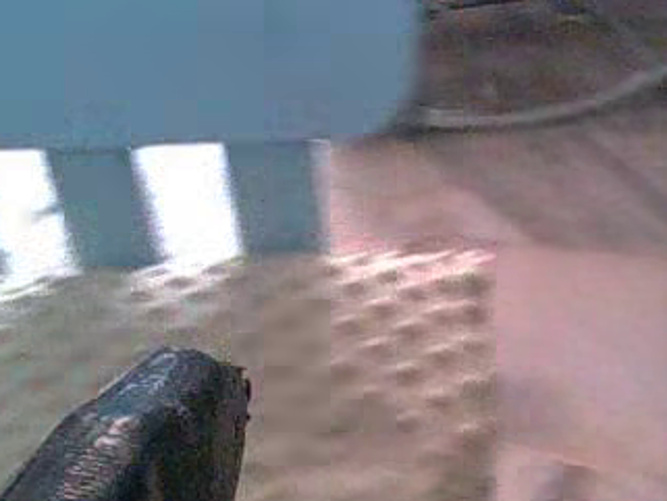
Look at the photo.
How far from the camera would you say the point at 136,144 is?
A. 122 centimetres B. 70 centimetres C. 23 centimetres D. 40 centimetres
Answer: D. 40 centimetres
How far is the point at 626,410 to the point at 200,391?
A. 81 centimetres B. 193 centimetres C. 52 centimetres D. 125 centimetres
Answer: A. 81 centimetres
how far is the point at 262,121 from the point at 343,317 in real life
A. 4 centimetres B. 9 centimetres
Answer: B. 9 centimetres
